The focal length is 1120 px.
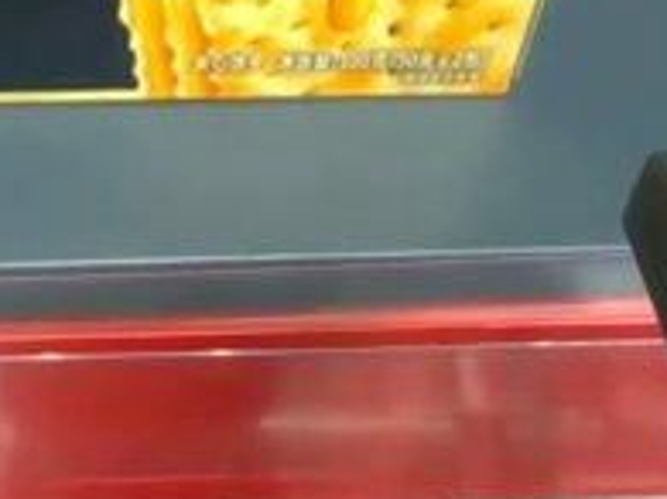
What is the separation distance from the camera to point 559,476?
20.0 cm

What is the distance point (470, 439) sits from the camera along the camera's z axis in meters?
0.193

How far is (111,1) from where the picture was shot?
0.602 ft

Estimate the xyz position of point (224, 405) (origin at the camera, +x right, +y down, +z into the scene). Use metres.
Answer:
(-0.018, 0.025, 0.181)

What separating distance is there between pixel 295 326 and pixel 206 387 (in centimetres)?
1.7

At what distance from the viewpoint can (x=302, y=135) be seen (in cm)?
20.3

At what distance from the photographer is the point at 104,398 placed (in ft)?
0.579

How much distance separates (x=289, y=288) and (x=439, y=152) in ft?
0.137

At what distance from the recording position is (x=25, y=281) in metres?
0.172

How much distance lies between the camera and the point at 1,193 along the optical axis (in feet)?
0.604

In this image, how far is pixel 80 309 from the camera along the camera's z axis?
174 millimetres

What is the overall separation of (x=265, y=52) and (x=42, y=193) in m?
0.046

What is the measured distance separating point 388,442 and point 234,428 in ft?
0.085

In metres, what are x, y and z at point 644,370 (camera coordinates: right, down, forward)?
(0.048, 0.020, 0.193)

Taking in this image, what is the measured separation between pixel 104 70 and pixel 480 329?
78mm

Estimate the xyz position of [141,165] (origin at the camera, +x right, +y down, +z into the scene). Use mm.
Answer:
(-34, -15, 192)

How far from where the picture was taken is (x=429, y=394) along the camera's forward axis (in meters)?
0.187
